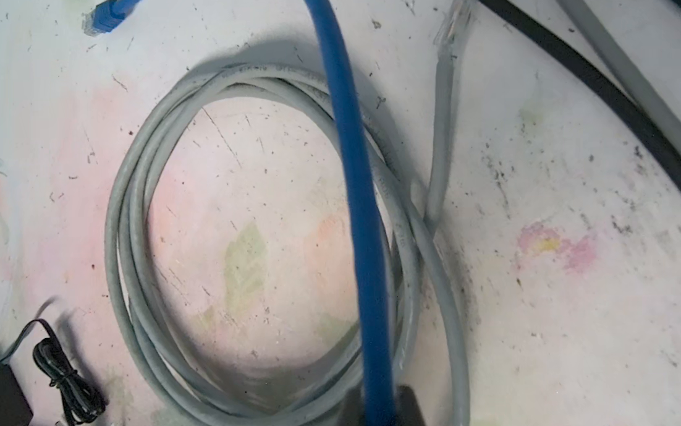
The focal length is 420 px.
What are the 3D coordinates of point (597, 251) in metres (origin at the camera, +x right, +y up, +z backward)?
(0.094, -0.013, -0.147)

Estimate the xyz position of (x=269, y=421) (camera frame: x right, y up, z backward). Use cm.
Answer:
(-3.2, -9.2, -21.4)

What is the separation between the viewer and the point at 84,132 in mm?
300

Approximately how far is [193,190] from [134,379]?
132mm

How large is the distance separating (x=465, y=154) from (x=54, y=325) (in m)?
0.332

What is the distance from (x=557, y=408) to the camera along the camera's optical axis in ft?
0.532

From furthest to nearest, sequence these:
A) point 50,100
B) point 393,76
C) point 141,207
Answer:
point 50,100 → point 141,207 → point 393,76

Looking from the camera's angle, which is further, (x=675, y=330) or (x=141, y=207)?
(x=141, y=207)

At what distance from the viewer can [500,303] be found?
168mm

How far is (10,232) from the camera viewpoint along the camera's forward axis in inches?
14.29

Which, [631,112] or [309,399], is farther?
[309,399]

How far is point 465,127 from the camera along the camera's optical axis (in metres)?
0.165

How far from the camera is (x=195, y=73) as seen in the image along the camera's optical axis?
0.240m

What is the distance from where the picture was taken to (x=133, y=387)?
0.299 metres

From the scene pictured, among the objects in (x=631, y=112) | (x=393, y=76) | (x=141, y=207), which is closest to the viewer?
(x=631, y=112)

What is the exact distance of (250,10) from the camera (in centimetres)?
21.5

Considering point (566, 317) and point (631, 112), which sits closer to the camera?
point (631, 112)

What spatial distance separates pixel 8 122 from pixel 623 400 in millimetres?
435

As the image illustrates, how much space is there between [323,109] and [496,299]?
10.6 centimetres

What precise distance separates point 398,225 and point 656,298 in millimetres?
93

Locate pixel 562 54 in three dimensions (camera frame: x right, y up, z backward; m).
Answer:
(0.080, 0.053, -0.139)

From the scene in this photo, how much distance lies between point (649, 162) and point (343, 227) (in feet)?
0.413

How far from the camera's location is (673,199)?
0.133 metres
